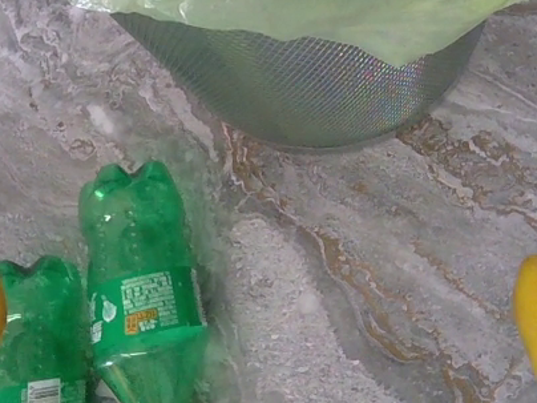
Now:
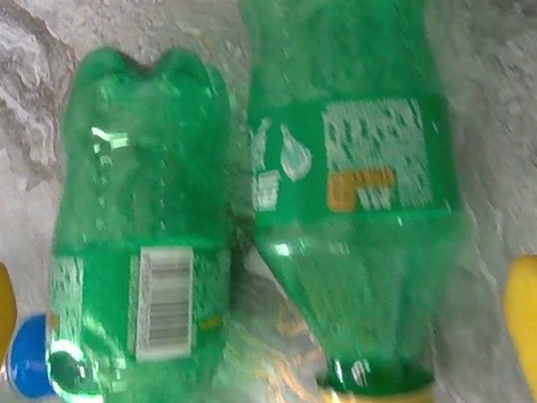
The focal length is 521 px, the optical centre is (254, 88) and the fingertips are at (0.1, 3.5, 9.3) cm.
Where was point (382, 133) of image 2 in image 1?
[150, 291]
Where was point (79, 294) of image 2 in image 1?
out of view
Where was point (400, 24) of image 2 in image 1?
[161, 232]
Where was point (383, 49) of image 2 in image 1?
[153, 247]
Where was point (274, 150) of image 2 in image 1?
[99, 309]
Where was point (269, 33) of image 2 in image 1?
[95, 243]
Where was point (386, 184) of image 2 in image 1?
[152, 317]
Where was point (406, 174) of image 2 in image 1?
[163, 310]
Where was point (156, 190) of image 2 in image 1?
[37, 345]
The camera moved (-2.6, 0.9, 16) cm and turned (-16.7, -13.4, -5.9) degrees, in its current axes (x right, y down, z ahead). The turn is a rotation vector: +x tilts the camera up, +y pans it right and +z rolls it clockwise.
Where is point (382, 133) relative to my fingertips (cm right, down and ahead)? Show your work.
Same point in image 1: (150, 291)
Lens distortion: small
Without the rotation = (150, 291) rotated by (16.7, 13.4, 5.9) degrees = (265, 123)
Shift in x = 265 - 382 = -117 px
Pixels from centre = 265 - 254 = 11 px
Depth = (focal length × move right - pixels from centre × move ahead) / shift = (521 × (-2.6) - 11 × 16) / (-117) = (-1354.6 - 176) / (-117) = -1530.6 / (-117) = 13.1 cm
Right of the camera = (x - centre x) × depth / focal length = (382 - 254) × 13.1 / 521 = 3.2 cm
Down from the camera = (y - centre y) × depth / focal length = (133 - 88) × 13.1 / 521 = 1.1 cm
Offset = (right, down, depth) - fingertips = (3.2, 1.1, 13.1) - (0.1, 3.5, 9.3) = (3.1, -2.4, 3.8) cm
Between the fingers? no
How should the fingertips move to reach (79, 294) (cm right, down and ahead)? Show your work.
Same point in image 1: out of view, so can't triangulate
Depth by eye ≈ 15.6 cm
Right of the camera = (x - centre x) × depth / focal length = (79 - 254) × 15.6 / 521 = -5.2 cm
Down from the camera = (y - centre y) × depth / focal length = (294 - 88) × 15.6 / 521 = 6.2 cm
Offset = (right, down, depth) - fingertips = (-5.2, 6.2, 15.6) - (0.1, 3.5, 9.3) = (-5.3, 2.7, 6.3) cm
Between the fingers? no
